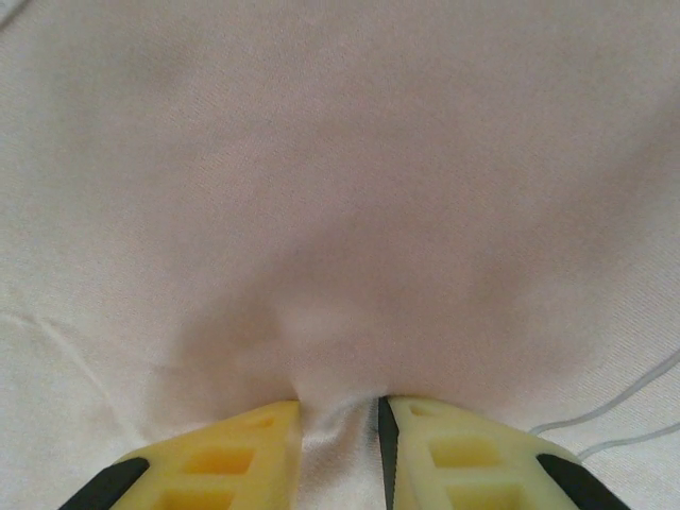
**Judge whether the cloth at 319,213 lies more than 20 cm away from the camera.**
no

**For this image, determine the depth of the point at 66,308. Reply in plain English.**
Seen from the camera, the point at 66,308 lies at a depth of 8.9 cm.

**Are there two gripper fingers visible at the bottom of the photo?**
Yes, two gripper fingers are visible at the bottom.

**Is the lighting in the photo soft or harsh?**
Soft and dim

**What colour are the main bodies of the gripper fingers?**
Yellow

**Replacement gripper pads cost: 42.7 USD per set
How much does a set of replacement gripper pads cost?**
42.7 USD

